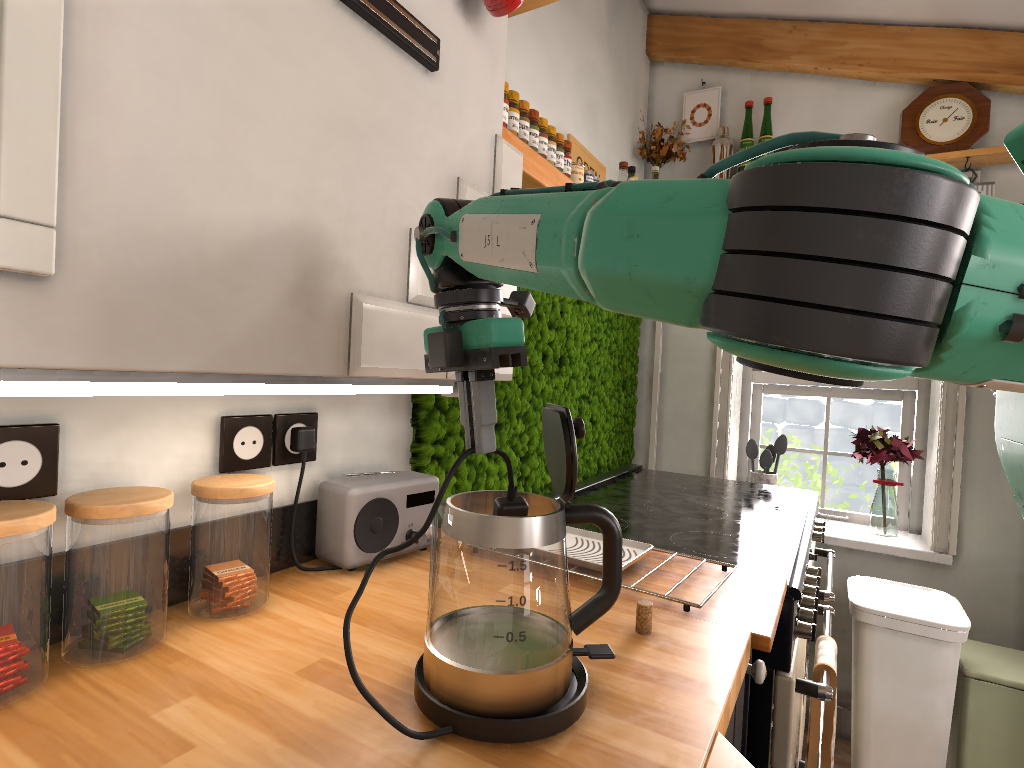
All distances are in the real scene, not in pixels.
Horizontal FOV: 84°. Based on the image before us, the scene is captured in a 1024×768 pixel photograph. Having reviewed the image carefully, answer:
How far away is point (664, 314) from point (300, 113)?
0.555 m

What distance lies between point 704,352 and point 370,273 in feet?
6.056

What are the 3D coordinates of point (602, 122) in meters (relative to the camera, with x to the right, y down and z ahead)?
(0.325, -0.940, 2.028)

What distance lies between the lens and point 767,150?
0.286 metres

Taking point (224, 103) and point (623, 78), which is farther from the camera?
point (623, 78)

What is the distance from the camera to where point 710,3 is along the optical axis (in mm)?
2201

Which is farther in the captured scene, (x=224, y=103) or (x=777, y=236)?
(x=224, y=103)

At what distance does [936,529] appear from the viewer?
1.923 meters

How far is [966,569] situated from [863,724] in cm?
67.3

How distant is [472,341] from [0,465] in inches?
20.80

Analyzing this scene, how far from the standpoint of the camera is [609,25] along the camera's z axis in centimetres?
203.8

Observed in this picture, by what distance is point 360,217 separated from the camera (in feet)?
2.463

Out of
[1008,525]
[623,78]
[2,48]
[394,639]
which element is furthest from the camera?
[623,78]

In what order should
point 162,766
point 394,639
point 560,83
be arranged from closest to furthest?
point 162,766, point 394,639, point 560,83

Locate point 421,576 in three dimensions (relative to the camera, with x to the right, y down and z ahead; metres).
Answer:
(-0.149, 0.317, 0.929)

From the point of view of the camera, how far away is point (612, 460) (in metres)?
2.205

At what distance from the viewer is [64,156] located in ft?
1.526

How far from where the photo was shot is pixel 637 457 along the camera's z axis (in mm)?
2468

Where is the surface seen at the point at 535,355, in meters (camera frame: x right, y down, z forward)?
(0.066, -0.080, 1.583)

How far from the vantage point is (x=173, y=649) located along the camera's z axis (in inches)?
25.88

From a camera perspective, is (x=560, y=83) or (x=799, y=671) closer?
(x=799, y=671)

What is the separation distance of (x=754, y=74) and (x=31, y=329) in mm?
2539

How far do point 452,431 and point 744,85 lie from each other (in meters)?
1.957
